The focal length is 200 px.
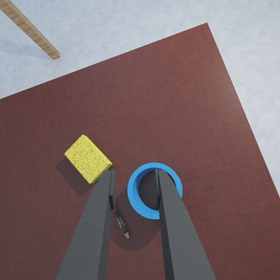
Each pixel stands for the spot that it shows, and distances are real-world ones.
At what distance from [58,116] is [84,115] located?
6.6 cm

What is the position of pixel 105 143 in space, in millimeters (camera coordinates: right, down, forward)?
(-73, 8, 432)

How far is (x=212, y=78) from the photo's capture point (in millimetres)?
412

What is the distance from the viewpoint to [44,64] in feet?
5.727

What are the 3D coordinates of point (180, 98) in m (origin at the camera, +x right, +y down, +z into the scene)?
(0.083, -0.085, 0.417)

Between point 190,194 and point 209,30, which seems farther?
point 209,30

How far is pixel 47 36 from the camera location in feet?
5.927

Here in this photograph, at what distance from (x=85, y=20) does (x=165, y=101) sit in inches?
67.50

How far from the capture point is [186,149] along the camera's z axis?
392 mm

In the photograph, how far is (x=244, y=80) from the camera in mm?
1345

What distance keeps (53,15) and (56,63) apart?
508 millimetres

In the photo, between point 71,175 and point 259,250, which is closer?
point 259,250

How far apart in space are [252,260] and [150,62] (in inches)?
16.55

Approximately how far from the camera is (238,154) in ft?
1.215

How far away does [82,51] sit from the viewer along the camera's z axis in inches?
66.47

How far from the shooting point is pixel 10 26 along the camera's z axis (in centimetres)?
193.8
